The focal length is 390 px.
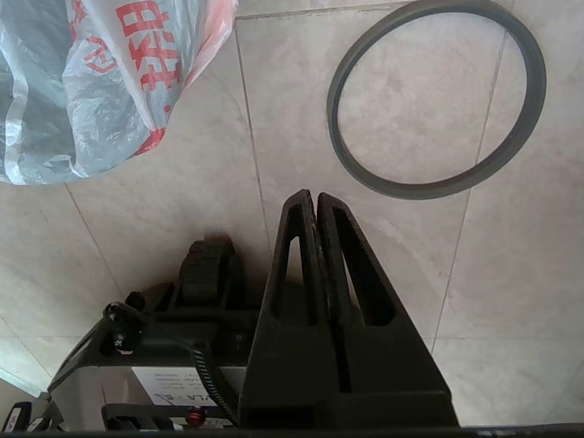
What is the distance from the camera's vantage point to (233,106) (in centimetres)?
49.8

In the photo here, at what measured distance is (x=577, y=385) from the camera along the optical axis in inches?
32.52

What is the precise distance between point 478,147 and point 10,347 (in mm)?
1049

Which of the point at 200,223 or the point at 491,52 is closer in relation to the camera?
the point at 491,52

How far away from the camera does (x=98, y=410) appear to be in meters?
0.514

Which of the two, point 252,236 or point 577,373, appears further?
point 577,373

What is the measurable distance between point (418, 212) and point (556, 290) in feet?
0.989

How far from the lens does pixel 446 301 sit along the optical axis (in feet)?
2.307

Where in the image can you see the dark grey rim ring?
(435, 97)

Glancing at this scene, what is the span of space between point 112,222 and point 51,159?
1.276ft

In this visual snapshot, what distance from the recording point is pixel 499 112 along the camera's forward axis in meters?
0.490

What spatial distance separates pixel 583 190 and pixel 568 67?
18.6cm

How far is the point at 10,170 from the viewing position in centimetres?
25.1

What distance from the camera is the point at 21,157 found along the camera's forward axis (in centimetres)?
25.3

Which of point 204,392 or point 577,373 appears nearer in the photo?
point 204,392

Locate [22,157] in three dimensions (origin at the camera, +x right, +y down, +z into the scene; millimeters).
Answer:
(-177, -41, 253)

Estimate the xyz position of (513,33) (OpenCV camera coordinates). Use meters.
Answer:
(0.242, -0.203, 0.430)

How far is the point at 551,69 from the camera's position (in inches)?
17.94
